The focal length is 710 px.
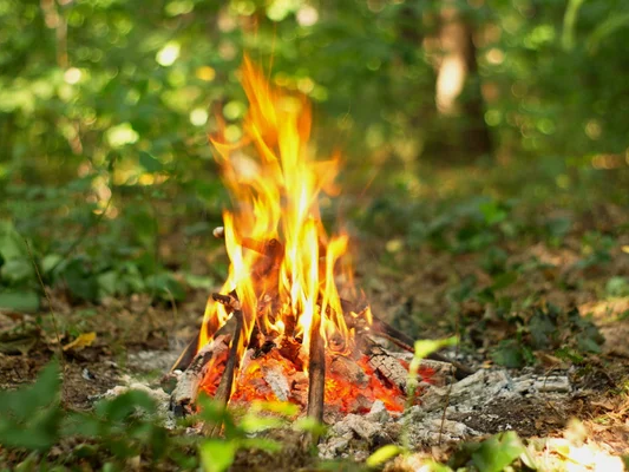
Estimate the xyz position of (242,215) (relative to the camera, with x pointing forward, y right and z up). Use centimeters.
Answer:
(652, -66, 19)

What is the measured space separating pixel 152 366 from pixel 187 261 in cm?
215

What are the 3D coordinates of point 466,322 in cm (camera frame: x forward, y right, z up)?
(440, 94, -54)

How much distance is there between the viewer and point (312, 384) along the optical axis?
113 inches

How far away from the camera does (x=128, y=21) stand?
8485mm

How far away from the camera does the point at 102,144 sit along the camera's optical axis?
7.42 meters

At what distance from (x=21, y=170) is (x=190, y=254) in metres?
2.66

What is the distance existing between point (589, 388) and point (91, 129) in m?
6.35

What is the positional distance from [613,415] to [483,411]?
0.51m

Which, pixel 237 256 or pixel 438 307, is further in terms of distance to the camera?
pixel 438 307

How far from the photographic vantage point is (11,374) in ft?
10.7

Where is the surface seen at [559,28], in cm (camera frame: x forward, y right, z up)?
(927, 320, 270)

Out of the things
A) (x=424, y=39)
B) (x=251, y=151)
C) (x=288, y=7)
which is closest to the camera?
(x=288, y=7)

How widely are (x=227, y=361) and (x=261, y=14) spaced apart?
636 cm

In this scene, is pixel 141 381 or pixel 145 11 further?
pixel 145 11

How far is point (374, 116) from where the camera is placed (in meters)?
10.3

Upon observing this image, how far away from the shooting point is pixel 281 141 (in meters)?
3.55

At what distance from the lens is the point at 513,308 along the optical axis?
4.54 meters

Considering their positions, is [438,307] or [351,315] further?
[438,307]

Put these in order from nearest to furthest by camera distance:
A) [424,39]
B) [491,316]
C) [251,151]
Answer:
[491,316] < [251,151] < [424,39]

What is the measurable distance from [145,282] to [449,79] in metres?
7.98

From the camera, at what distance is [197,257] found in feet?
20.1

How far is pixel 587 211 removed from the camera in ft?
23.0
